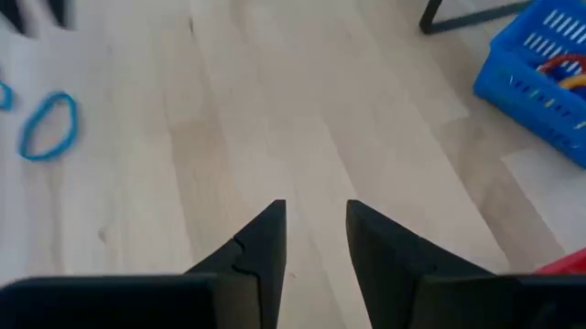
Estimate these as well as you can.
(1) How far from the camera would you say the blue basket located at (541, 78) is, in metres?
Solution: 0.237
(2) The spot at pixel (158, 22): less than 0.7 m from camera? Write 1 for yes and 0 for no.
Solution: 1
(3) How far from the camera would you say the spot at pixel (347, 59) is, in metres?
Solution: 0.315
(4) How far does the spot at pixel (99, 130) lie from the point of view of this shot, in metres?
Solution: 0.273
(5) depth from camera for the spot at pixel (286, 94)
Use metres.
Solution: 0.294
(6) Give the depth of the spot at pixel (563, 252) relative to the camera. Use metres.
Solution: 0.237
